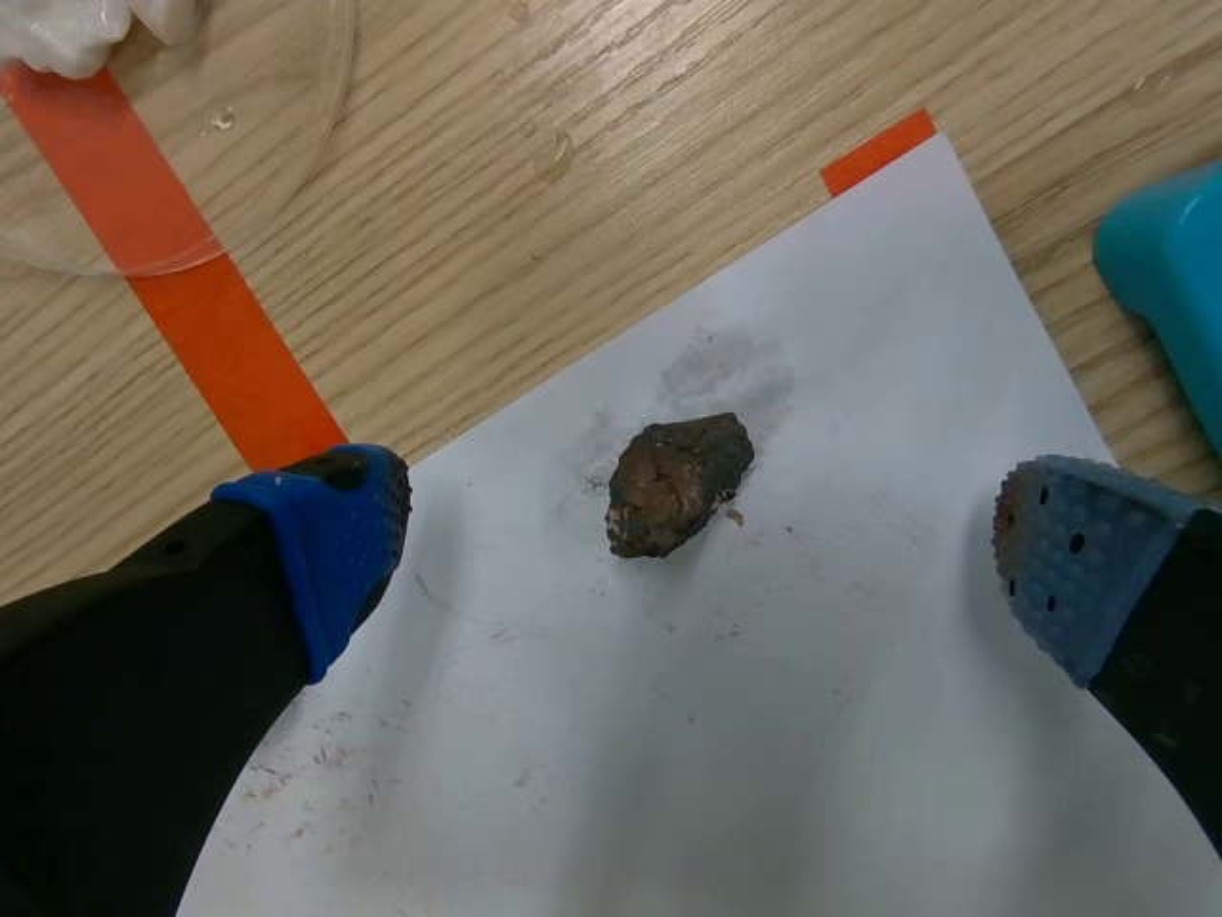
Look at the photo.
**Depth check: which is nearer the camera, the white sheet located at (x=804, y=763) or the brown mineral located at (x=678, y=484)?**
the brown mineral

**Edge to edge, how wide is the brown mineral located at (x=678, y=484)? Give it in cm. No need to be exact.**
roughly 2 cm

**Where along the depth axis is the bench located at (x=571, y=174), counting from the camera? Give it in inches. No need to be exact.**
roughly 5 in

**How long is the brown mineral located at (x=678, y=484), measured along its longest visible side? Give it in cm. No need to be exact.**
roughly 3 cm

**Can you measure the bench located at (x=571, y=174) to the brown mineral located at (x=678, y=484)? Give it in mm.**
roughly 57 mm

